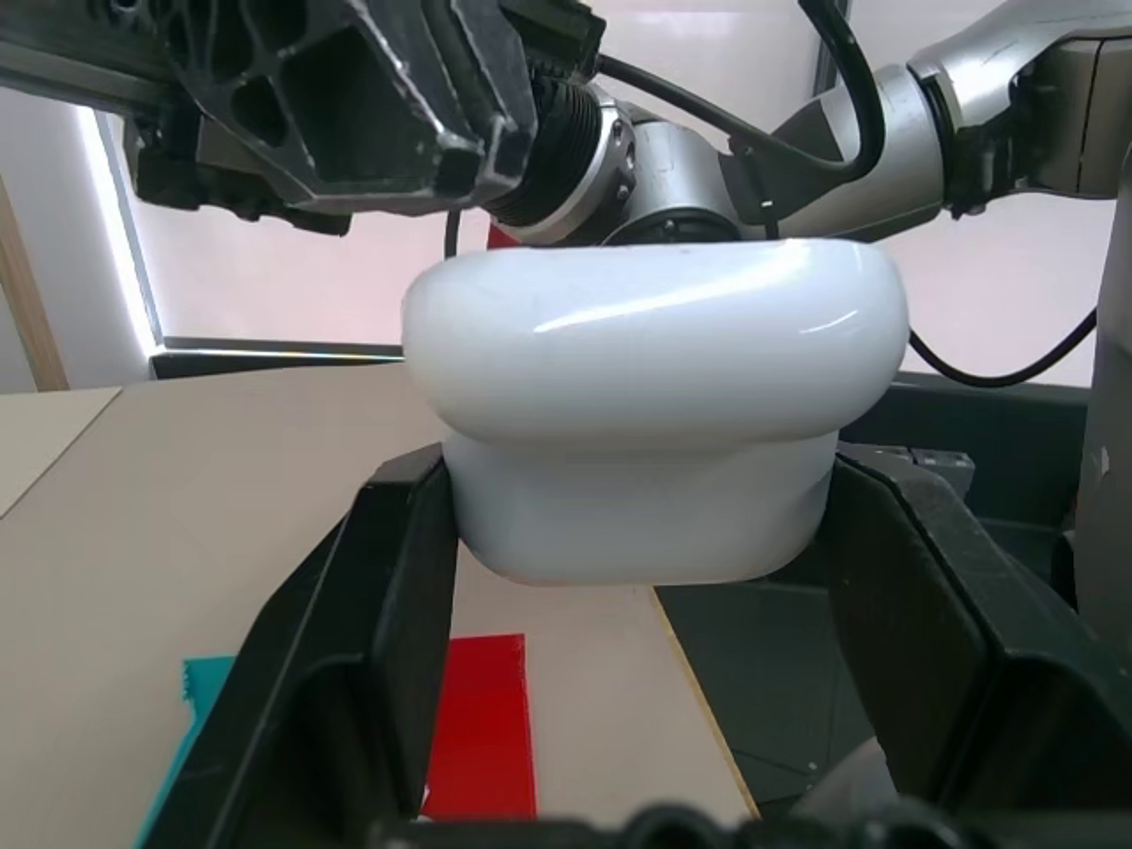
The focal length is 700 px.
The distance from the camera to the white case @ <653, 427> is 72 mm.
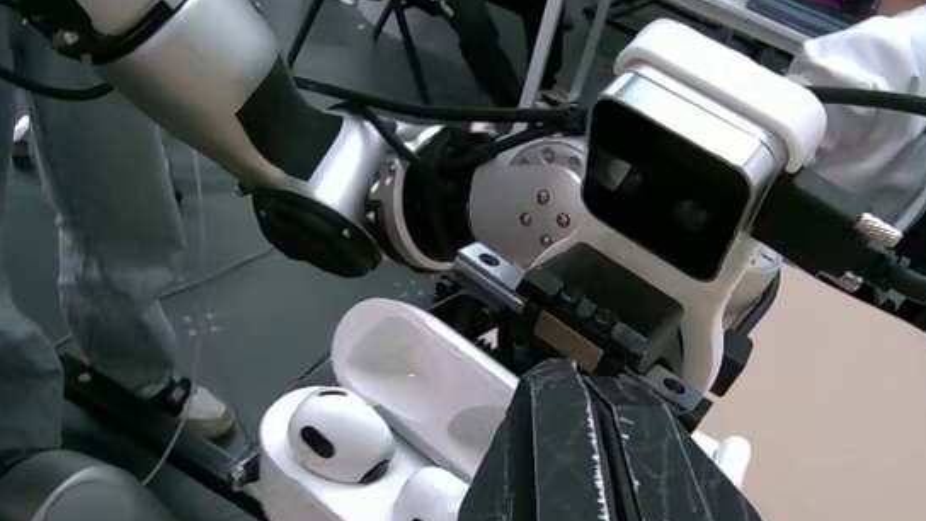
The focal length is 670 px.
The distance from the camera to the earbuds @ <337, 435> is 126 mm.
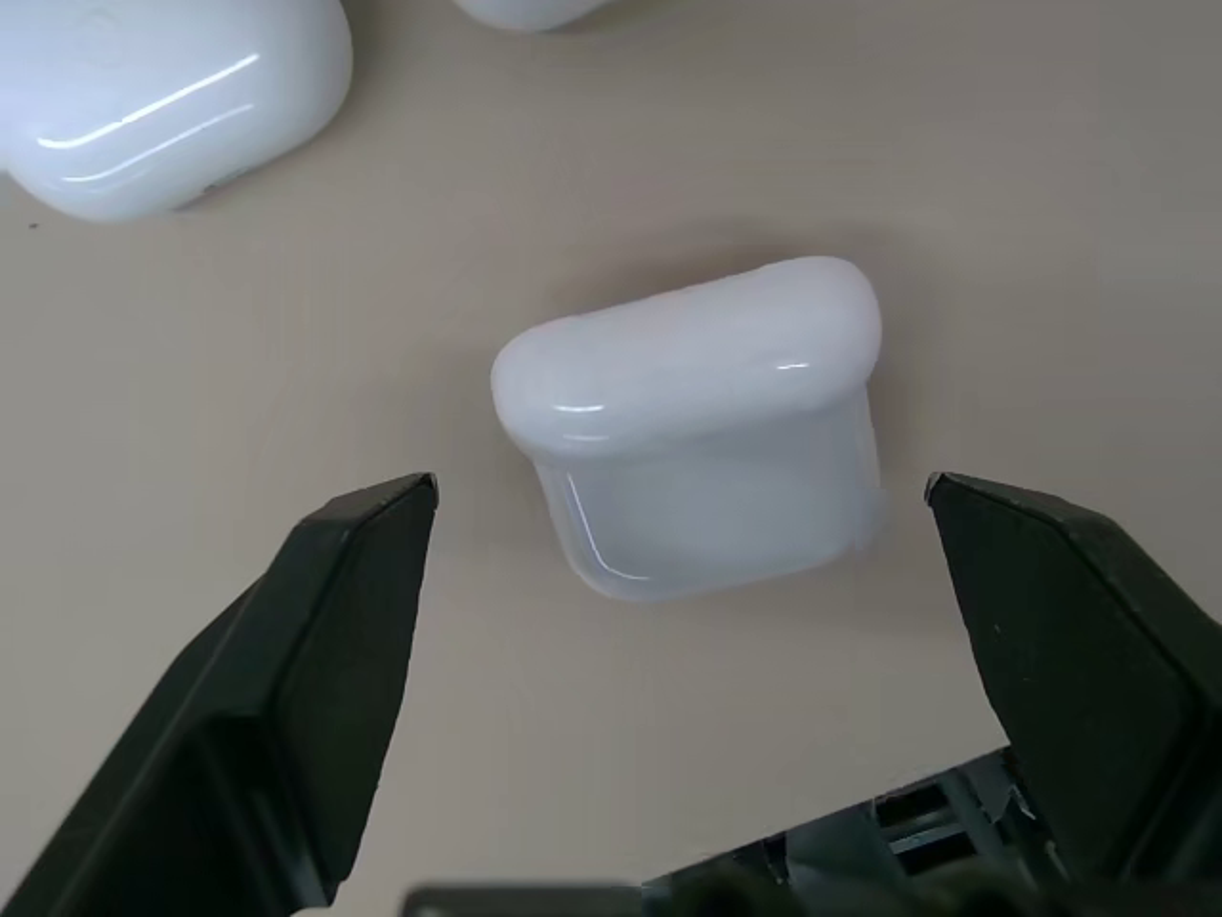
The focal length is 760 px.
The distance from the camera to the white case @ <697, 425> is 96 mm.
